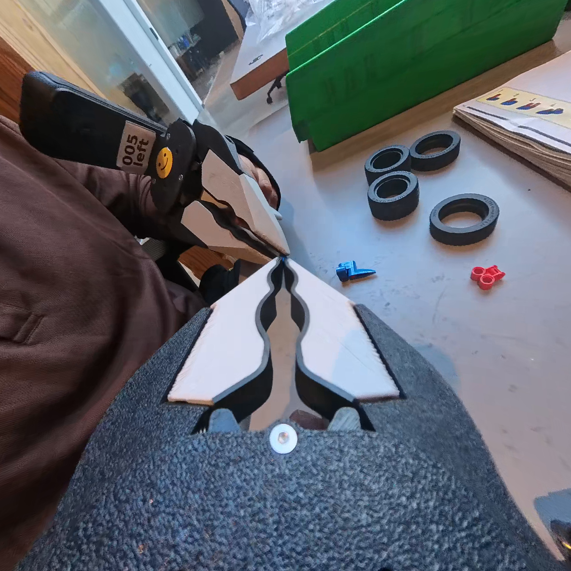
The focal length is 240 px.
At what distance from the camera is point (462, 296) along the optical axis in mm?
165

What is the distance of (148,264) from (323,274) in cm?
25.2

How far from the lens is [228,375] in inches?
2.73

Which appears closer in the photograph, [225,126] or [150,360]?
[150,360]

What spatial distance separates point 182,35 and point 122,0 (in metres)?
1.12

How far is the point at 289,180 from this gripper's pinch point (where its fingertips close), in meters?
0.24

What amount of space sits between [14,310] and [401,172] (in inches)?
14.13

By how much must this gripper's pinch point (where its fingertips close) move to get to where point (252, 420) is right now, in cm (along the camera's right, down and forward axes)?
(-2.5, 11.9, 3.3)

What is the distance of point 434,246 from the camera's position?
0.19 metres

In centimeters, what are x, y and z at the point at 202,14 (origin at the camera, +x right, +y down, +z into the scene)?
(-139.1, -457.0, 403.9)

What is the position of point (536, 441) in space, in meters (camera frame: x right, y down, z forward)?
(0.122, 0.076, 0.117)

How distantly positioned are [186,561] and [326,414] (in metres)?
0.04

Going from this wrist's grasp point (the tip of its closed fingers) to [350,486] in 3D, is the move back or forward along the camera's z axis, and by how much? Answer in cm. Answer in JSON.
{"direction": "back", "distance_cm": 10.8}

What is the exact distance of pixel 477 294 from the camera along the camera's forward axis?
16.2 cm

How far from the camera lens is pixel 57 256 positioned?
0.24 m

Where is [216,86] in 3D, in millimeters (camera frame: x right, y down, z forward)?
(-1256, -3626, 4369)

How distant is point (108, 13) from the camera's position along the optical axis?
9.398ft

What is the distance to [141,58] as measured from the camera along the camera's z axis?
10.435ft

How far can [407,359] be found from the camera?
2.94 inches

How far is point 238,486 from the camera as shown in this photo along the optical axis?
4.5 centimetres

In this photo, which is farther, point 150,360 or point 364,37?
point 364,37

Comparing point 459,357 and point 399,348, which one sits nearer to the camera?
point 399,348

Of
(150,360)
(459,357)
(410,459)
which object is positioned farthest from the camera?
(459,357)

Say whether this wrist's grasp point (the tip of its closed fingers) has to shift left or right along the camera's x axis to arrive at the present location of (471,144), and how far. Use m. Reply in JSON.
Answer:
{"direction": "right", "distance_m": 0.180}

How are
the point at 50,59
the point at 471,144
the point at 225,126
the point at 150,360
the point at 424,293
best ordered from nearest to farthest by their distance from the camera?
the point at 150,360, the point at 424,293, the point at 471,144, the point at 50,59, the point at 225,126

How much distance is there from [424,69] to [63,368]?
0.48 meters

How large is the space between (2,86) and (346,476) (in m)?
0.89
